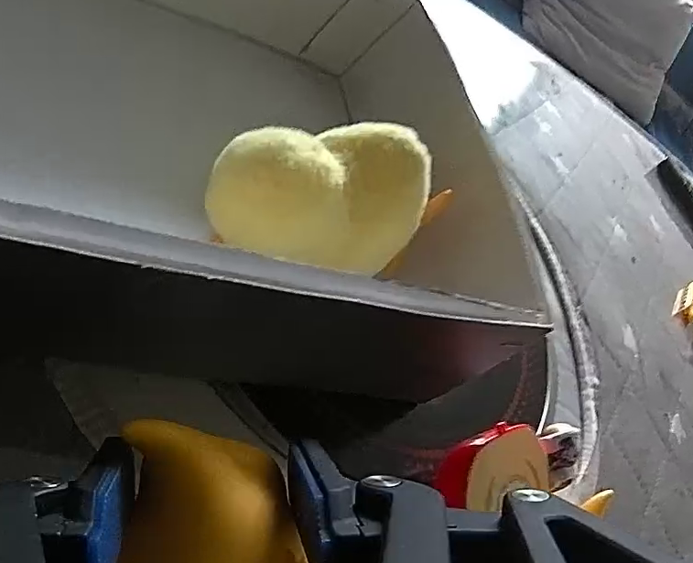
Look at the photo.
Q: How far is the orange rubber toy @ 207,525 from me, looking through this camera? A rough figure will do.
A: Approx. 0.13 meters
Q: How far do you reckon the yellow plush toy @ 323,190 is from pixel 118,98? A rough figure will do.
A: Approx. 0.10 meters
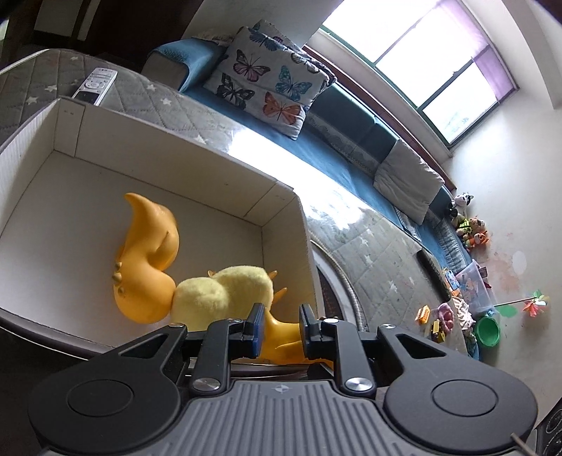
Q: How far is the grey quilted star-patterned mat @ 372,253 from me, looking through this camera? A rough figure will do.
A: Approx. 0.47 meters
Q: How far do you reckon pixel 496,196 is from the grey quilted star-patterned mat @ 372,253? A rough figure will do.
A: Approx. 2.34 meters
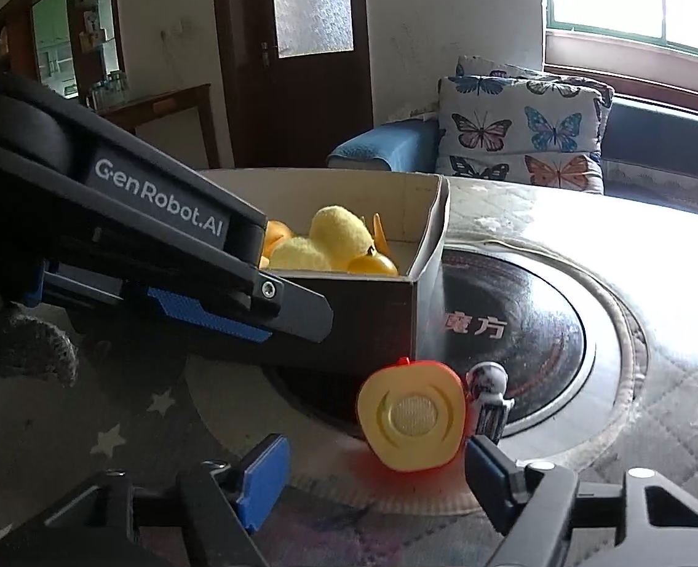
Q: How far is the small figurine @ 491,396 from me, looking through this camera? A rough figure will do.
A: Approx. 0.20 meters
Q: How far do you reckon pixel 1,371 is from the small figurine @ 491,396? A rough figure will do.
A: Approx. 0.20 meters
